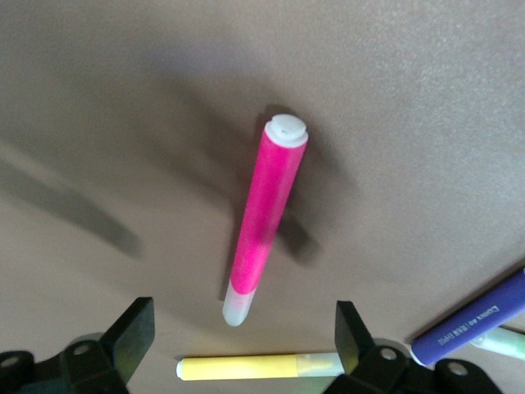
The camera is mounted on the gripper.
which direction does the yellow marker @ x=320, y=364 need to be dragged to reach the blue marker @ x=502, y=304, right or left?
Right
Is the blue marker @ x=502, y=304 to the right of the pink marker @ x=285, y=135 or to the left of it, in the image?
Right
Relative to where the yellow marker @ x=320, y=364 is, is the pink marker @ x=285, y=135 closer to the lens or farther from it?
Closer
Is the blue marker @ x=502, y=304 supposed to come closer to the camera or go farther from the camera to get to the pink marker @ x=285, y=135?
Closer
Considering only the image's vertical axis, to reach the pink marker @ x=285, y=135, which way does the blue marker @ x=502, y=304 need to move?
Up
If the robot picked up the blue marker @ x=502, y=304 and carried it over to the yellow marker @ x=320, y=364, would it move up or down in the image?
Down
